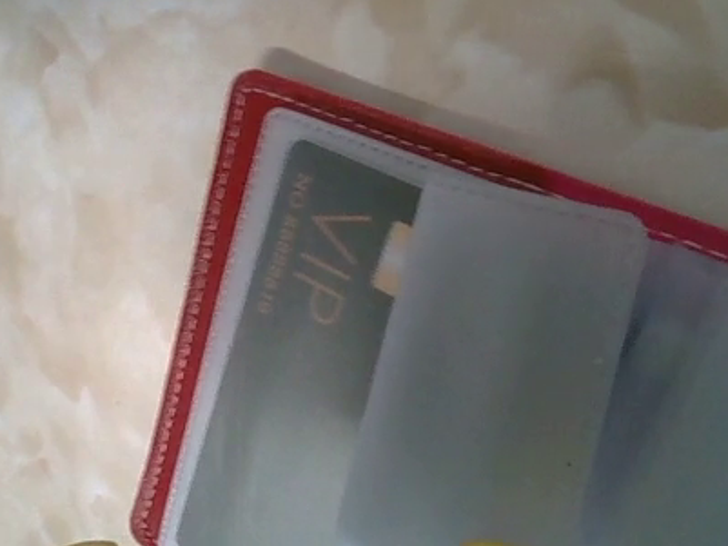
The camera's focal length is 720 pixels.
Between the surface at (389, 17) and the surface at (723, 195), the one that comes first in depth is the surface at (723, 195).
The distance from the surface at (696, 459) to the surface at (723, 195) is 3 cm.
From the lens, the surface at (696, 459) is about 9 cm away.
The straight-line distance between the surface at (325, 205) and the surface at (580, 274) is 4 cm.
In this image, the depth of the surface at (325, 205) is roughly 12 cm.
